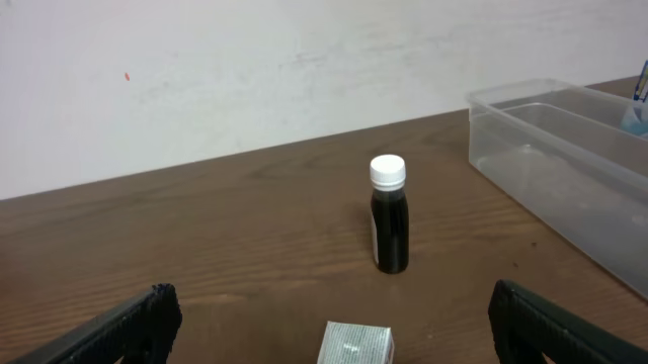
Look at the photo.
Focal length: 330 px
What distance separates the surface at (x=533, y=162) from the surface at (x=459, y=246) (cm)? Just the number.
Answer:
12
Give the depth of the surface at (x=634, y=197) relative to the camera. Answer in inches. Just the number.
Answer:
10
